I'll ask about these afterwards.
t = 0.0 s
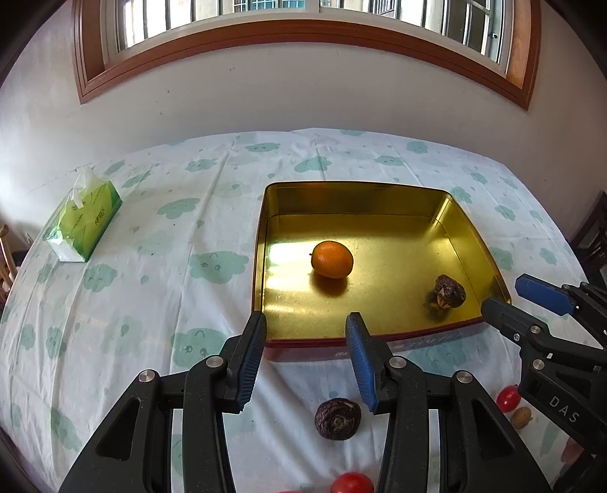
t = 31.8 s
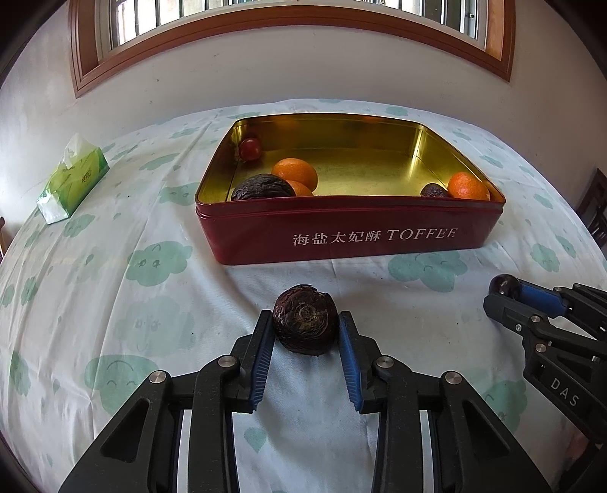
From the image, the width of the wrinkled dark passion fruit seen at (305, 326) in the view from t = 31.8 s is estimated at three centimetres.
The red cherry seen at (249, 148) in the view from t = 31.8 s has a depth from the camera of twenty-four centimetres.
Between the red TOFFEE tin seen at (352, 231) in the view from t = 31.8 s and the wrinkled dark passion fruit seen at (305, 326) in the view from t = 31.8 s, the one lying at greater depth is the red TOFFEE tin.
